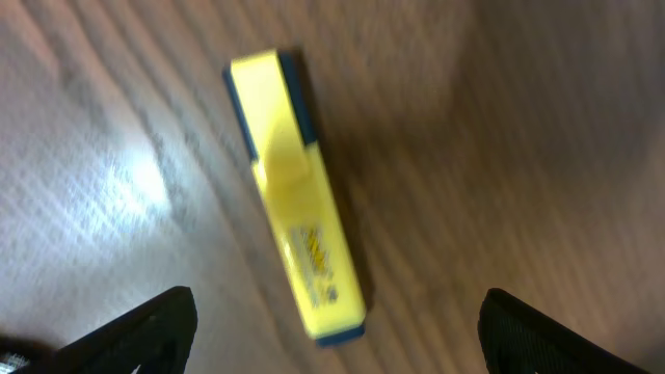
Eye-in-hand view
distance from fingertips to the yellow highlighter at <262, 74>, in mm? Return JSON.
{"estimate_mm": 76}
